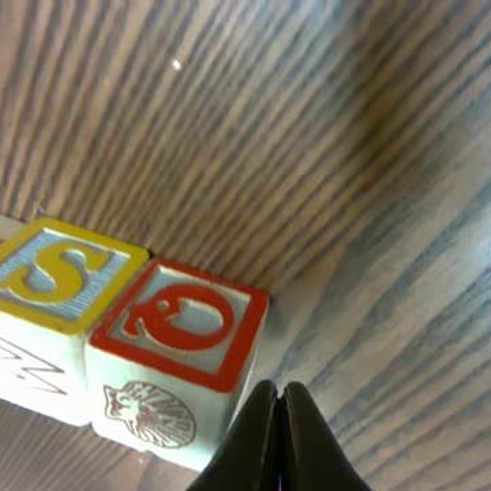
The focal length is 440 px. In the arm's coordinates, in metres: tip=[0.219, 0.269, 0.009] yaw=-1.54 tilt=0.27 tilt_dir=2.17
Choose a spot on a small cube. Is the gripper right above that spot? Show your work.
Small cube: at (171, 343)
Going straight down, the gripper lands at: (295, 341)
Error right in the picture ~ -0.022 m
Error up in the picture ~ 0.016 m
Picture right, in the arm's axes = (cos(yaw), sin(yaw)) = (cos(-1.54), sin(-1.54)) = (0.031, -1.000)
Picture up, in the arm's axes = (-sin(yaw), cos(yaw)) = (1.000, 0.031)
Move = error right * picture right + error up * picture up = -0.022 * (0.031, -1.000) + 0.016 * (1.000, 0.031) = (0.015, 0.022) m
New position = tip + move = (0.219, 0.269) + (0.015, 0.022) = (0.234, 0.291) m
Distance to move = sqrt(0.015**2 + 0.022**2) = 0.027 m
Lined up (within 0.02 m)? 0.027 >= 0.02, so no
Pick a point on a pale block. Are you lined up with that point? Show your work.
Pale block: at (29, 300)
Going straight down, the gripper lands at: (295, 341)
Error right in the picture ~ -0.051 m
Error up in the picture ~ 0.023 m
Picture right, in the arm's axes = (cos(yaw), sin(yaw)) = (cos(-1.54), sin(-1.54)) = (0.031, -1.000)
Picture up, in the arm's axes = (-sin(yaw), cos(yaw)) = (1.000, 0.031)
Move = error right * picture right + error up * picture up = -0.051 * (0.031, -1.000) + 0.023 * (1.000, 0.031) = (0.021, 0.052) m
New position = tip + move = (0.219, 0.269) + (0.021, 0.052) = (0.240, 0.321) m
Distance to move = sqrt(0.021**2 + 0.052**2) = 0.056 m
Lined up (within 0.02 m)? 0.056 >= 0.02, so no
